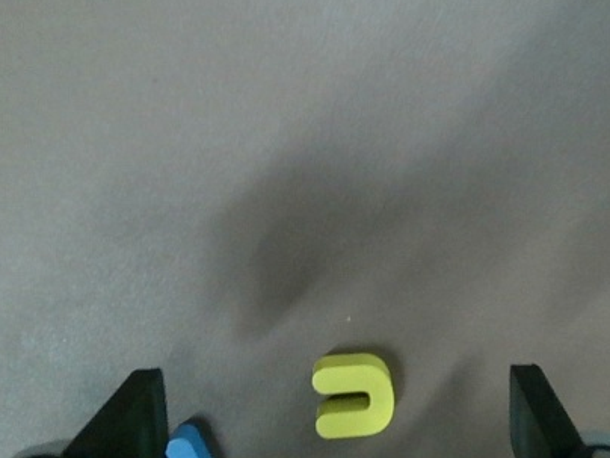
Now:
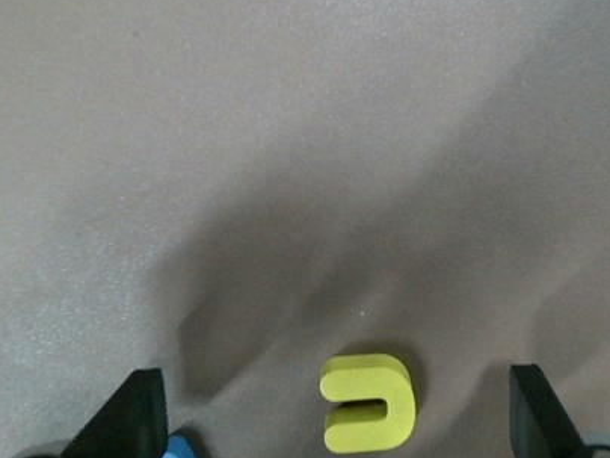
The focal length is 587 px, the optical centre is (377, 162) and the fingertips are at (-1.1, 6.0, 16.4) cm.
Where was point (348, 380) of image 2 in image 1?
[336, 376]
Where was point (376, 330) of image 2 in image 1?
[361, 333]
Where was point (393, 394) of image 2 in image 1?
[375, 388]
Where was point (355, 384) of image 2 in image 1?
[342, 379]
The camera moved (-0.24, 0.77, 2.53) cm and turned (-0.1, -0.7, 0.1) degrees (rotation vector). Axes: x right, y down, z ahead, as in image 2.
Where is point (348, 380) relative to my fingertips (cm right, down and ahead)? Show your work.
In image 1: (336, 376)
Lens distortion: small
With the camera's turn undone = (336, 376) rotated by (0.1, 0.7, -0.1) degrees = (344, 375)
Shift in y = 375 - 380 = -5 px, too small to triangulate
Estimated depth ≈ 15.0 cm
Right of the camera = (x - centre x) * depth / focal length = (348 - 377) * 15.0 / 587 = -0.7 cm
Down from the camera = (y - centre y) * depth / focal length = (380 - 162) * 15.0 / 587 = 5.6 cm
From the fingertips = (right, down, depth) - fingertips = (-0.7, 5.6, 15.0) - (-1.1, 6.0, 16.4) = (0.4, -0.4, -1.4) cm
Between the fingers? yes
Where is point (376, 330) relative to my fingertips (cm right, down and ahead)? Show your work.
In image 1: (361, 333)
Lens distortion: small
With the camera's turn undone = (361, 333) rotated by (0.1, 0.7, -0.1) degrees = (368, 332)
Shift in x = 368 - 376 = -8 px, too small to triangulate
Estimated depth ≈ 15.5 cm
Right of the camera = (x - centre x) * depth / focal length = (376 - 377) * 15.5 / 587 = 0.0 cm
Down from the camera = (y - centre y) * depth / focal length = (330 - 162) * 15.5 / 587 = 4.4 cm
From the fingertips = (right, down, depth) - fingertips = (0.0, 4.4, 15.5) - (-1.1, 6.0, 16.4) = (1.1, -1.6, -0.9) cm
Between the fingers? maybe
